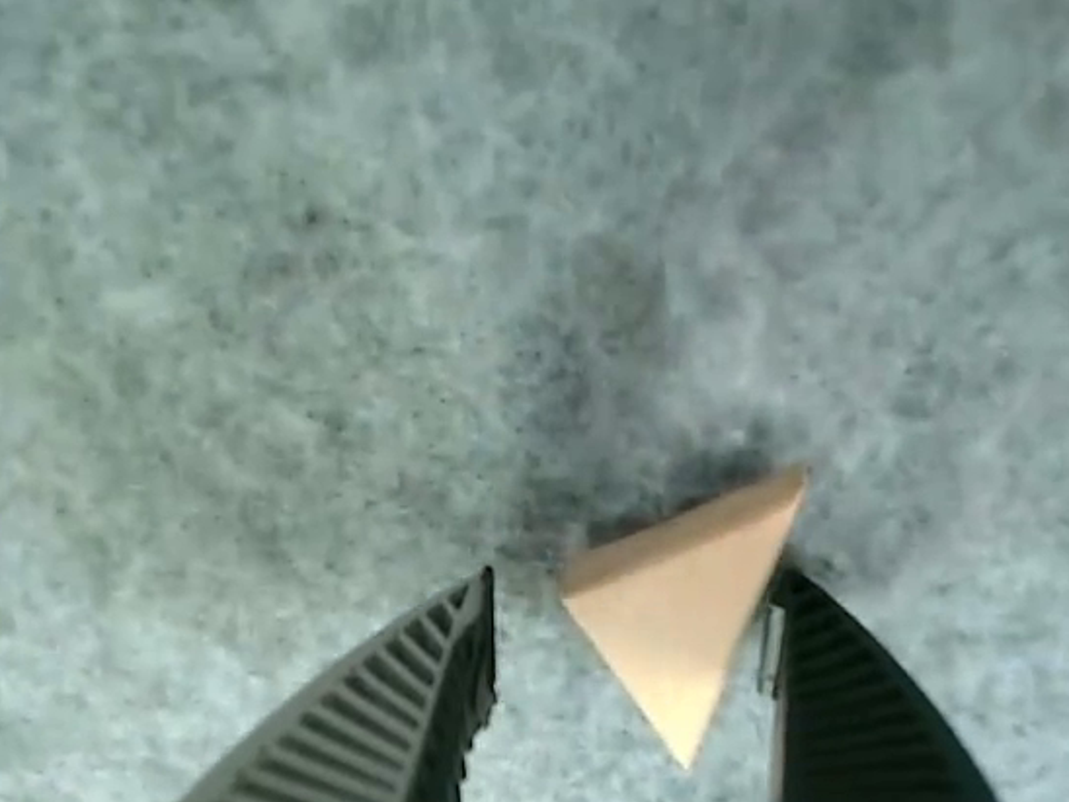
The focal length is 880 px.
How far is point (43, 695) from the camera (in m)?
0.15
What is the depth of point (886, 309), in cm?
10.3
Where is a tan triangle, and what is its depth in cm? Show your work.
Location: (683, 607)
Edges: (585, 551), (749, 619)
Size in pixels = sqrt((749 - 585)^2 + (619 - 551)^2) = 178 px
Physical size: about 2.4 cm
Distance = focal length * physical size / size in pixels = 880 * 2.4 / 178 = 11.9 cm
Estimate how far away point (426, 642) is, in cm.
10.6
